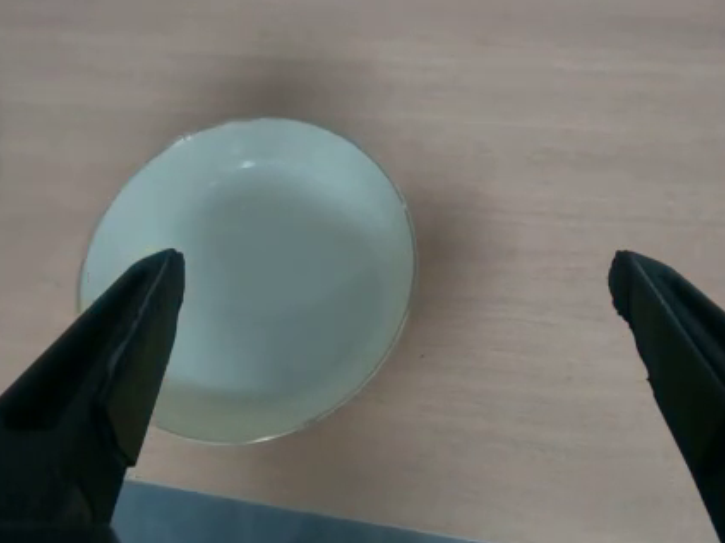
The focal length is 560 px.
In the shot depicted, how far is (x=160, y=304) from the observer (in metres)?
0.11

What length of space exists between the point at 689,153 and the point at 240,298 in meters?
0.22

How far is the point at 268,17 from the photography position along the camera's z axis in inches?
12.84

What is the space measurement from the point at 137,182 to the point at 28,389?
0.18 metres

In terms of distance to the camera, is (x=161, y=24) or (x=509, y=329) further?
(x=161, y=24)

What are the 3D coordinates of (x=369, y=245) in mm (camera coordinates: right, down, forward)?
(3, -12, 256)

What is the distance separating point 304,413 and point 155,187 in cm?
12.2

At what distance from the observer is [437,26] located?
312 millimetres

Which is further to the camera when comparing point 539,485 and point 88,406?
point 539,485

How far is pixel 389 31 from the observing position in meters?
0.31

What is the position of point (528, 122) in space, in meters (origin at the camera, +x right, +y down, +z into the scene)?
(0.082, -0.074, 0.278)

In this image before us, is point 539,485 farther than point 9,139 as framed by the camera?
No

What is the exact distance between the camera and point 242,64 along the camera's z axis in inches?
12.30

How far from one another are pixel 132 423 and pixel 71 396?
0.039 feet

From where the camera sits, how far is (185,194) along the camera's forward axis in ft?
0.86

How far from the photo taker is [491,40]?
30.4 centimetres

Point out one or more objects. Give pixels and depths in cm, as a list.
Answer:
- shallow dish (249, 280): 25.5 cm

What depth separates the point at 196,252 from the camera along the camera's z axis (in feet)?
0.86
